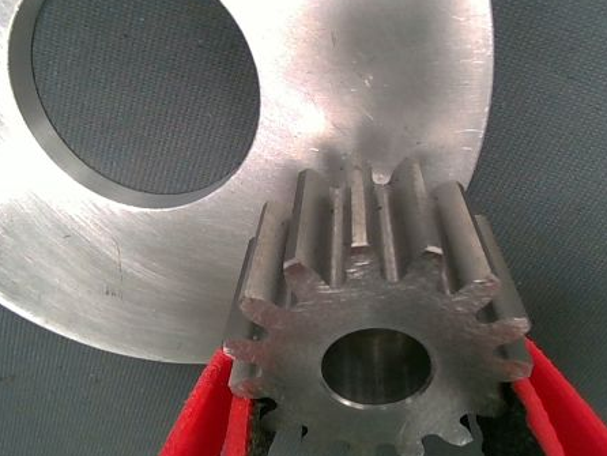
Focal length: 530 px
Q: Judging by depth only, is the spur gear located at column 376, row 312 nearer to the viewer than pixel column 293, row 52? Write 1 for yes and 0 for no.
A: 1
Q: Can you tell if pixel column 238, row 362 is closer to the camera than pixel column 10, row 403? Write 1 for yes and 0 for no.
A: 1
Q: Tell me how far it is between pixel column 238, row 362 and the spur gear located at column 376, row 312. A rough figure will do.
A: 22 millimetres.
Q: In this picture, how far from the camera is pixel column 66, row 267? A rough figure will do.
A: 122 millimetres.
